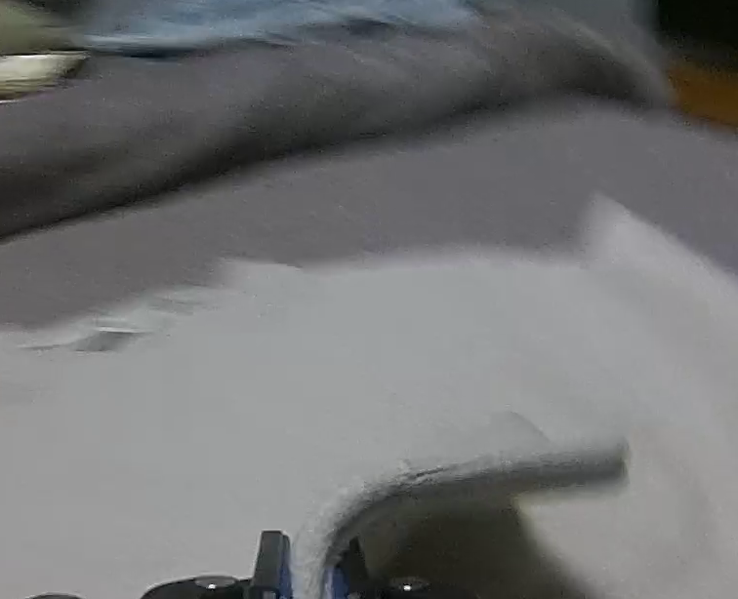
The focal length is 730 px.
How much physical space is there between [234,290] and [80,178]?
0.992 ft

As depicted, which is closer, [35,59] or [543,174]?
[543,174]

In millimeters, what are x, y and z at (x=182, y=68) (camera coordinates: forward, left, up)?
(752, 199, 258)

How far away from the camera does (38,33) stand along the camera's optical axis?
0.947m

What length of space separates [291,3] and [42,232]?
0.571 meters

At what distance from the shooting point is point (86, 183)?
0.641 m

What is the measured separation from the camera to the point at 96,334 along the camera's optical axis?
398mm

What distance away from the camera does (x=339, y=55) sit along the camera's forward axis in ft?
2.532

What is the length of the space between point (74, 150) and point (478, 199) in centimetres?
37.6

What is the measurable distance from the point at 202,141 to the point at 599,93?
0.515m

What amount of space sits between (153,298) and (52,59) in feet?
2.007

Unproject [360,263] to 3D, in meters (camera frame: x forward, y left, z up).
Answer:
(0.447, 0.005, 0.022)

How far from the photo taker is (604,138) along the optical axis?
672 millimetres

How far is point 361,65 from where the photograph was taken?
76.3 centimetres

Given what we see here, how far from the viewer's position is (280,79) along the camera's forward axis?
2.386ft

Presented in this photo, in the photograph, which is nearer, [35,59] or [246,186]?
[246,186]

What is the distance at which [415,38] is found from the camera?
82.7 centimetres

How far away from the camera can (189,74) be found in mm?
730

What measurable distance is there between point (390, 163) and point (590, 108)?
0.299 meters

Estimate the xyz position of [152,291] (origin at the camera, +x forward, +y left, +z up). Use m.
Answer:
(0.448, 0.137, 0.007)
